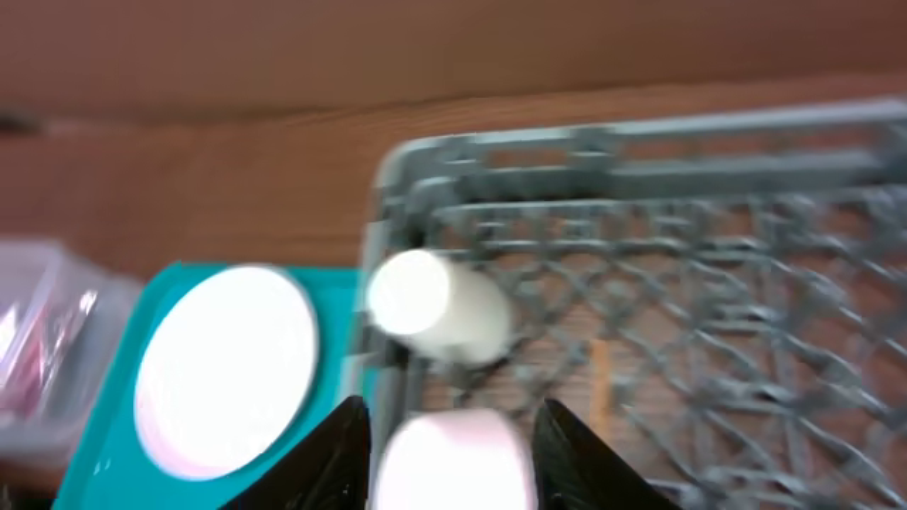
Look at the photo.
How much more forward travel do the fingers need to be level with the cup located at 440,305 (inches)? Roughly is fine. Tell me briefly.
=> Approximately 7 in.
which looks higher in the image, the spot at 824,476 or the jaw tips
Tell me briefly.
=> The jaw tips are higher in the image.
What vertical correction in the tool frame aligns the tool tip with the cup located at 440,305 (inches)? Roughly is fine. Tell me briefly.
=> Move the gripper 3 in down.
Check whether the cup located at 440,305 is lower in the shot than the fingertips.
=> No.
